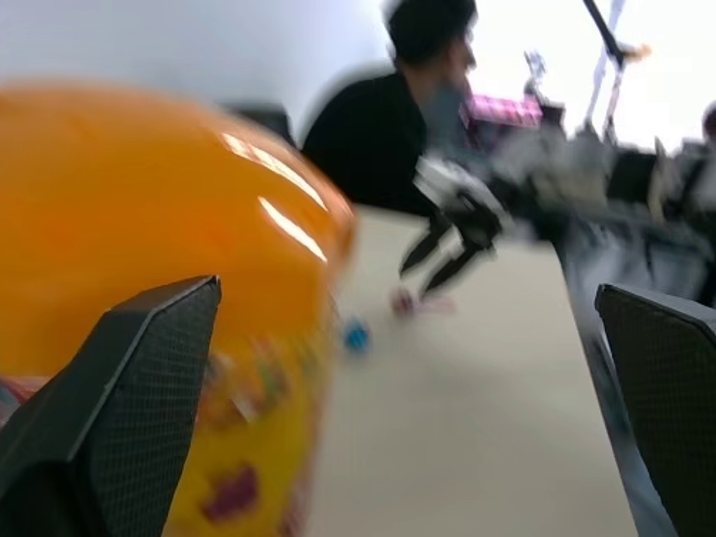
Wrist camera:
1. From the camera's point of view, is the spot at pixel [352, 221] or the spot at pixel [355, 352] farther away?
spot at pixel [355, 352]
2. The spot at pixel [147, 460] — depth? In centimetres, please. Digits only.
7.1
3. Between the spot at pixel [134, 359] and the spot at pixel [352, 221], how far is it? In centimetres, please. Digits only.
12.2
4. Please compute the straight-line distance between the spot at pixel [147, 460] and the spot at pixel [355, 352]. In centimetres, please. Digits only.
40.9
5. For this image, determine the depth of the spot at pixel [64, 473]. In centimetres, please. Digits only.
5.7
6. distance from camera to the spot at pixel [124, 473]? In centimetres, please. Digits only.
6.6
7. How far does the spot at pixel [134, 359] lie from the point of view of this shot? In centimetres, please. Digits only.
6.8
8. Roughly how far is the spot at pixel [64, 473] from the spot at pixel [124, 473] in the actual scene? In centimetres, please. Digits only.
0.9
